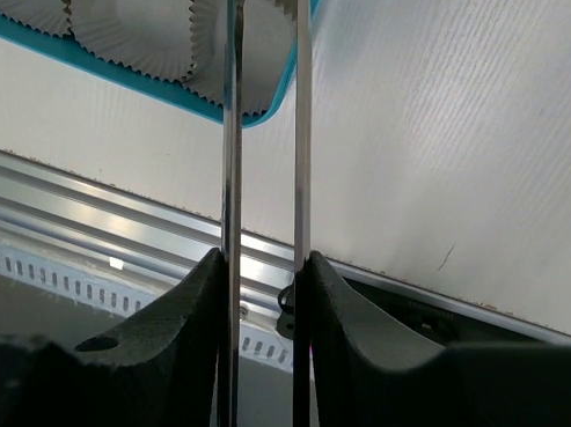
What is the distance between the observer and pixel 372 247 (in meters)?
0.317

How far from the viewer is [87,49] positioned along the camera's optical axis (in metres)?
0.239

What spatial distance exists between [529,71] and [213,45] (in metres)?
0.168

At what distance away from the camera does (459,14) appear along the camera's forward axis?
23.0 centimetres

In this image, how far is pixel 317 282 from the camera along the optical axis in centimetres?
11.1

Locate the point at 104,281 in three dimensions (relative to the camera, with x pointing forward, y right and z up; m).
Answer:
(0.381, -0.153, -0.058)

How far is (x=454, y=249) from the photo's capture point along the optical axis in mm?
307

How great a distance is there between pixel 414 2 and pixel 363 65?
0.040 meters

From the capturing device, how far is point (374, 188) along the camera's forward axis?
0.293 meters

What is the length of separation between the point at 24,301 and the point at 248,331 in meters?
0.214

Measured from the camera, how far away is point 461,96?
252 millimetres

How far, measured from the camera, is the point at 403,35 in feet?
0.788

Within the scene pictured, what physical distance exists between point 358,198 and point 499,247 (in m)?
0.098

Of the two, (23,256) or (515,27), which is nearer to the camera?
(515,27)

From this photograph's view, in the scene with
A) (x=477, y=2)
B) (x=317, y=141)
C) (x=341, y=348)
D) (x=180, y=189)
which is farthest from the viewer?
(x=180, y=189)

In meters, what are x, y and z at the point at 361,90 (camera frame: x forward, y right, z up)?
(0.260, 0.044, 0.071)

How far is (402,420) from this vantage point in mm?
50

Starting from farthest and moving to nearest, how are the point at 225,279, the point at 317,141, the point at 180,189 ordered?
1. the point at 180,189
2. the point at 317,141
3. the point at 225,279

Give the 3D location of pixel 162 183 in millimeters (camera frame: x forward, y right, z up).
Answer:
(320, -87, 21)

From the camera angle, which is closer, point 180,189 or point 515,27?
point 515,27

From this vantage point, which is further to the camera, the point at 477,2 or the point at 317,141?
the point at 317,141

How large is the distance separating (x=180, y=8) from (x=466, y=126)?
0.170m

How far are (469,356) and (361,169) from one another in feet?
0.845
